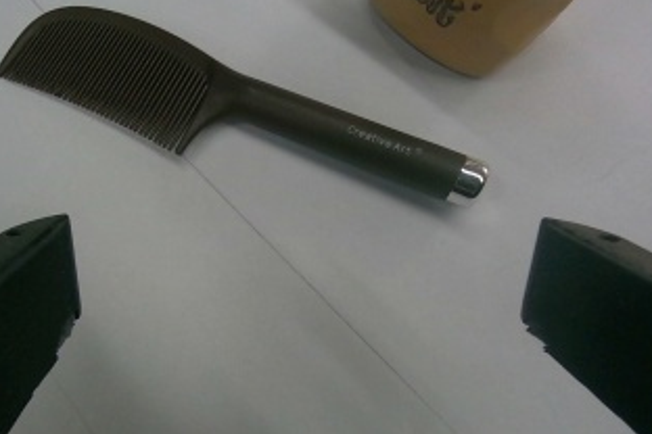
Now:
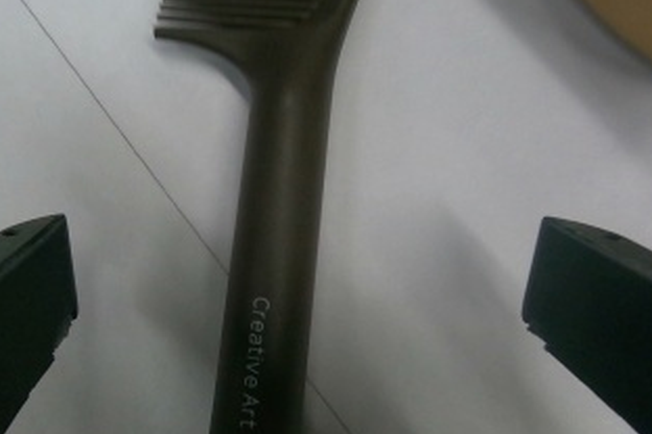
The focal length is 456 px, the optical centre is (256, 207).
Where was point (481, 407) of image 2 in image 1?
[384, 261]
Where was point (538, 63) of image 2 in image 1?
[392, 75]
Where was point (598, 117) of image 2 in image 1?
[430, 99]
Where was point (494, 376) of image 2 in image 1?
[390, 242]
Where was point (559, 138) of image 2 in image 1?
[409, 111]
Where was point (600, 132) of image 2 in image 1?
[432, 106]
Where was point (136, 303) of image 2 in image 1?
[171, 221]
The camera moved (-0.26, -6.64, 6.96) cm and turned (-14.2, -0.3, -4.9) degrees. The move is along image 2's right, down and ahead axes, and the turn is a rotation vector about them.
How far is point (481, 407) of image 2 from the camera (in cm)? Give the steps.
Match in image 1: (384, 261)
Lens distortion: small
Corrected for the turn = (384, 261) rotated by (14.2, 0.3, 4.9) degrees = (386, 158)
Disparity in y = 158 − 407 = -249 px
Pixels from centre = 158 − 207 = -49 px
Depth = (focal length × move down − pixels from centre × move ahead) ÷ disparity = (456 × (-6.64) − (-49) × 6.96) ÷ (-249) = (-3027.84 − (-341.04)) ÷ (-249) = -2686.8 ÷ (-249) = 10.8 cm
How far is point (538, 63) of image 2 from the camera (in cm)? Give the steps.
Match in image 1: (392, 75)
Lens distortion: small
Corrected for the turn = (392, 75) rotated by (14.2, 0.3, 4.9) degrees = (427, -46)
Disparity in x = 427 − 538 = -111 px
Pixels from centre = 427 − 256 = 171 px
Depth = (focal length × move right − pixels from centre × move ahead) ÷ disparity = (456 × (-0.26) − 171 × 6.96) ÷ (-111) = (-118.56 − 1190.16) ÷ (-111) = -1308.72 ÷ (-111) = 11.8 cm
